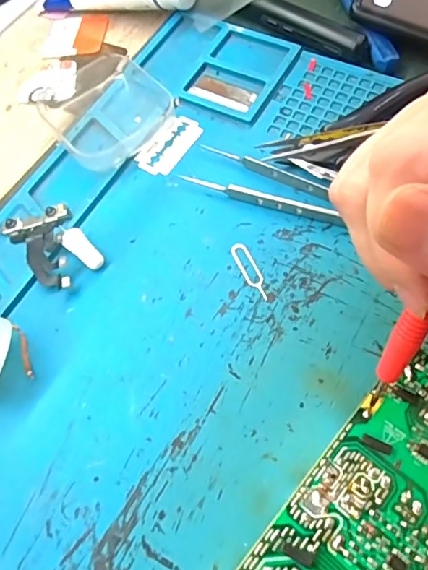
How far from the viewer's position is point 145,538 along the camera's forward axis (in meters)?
0.200

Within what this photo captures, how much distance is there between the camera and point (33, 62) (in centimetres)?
33.6

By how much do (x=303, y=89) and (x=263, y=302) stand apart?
0.140m

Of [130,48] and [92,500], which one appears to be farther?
[130,48]

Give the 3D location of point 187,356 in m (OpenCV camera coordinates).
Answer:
(-0.012, 0.032, 0.231)

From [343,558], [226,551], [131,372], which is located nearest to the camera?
[343,558]

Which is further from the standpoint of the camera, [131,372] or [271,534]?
[131,372]

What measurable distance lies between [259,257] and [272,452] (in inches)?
3.56

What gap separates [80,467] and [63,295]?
0.261 ft

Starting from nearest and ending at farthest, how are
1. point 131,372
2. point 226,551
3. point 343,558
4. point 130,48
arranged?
point 343,558 → point 226,551 → point 131,372 → point 130,48

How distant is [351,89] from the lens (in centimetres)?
29.6

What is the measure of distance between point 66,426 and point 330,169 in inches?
6.89

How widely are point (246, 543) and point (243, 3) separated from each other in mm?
304

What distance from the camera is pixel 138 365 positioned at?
23.2cm

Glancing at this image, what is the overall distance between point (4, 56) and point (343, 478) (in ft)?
1.069

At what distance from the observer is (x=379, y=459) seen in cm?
18.4

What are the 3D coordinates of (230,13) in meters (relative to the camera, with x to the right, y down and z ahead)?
(0.011, -0.175, 0.326)

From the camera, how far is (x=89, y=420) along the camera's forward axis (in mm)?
222

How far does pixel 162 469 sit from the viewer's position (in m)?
0.211

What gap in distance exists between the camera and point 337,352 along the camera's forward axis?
0.740 ft

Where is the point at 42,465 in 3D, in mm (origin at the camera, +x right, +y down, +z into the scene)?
(-69, 73, 215)

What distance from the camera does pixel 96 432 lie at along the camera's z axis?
220 mm

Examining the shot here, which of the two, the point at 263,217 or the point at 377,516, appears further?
the point at 263,217
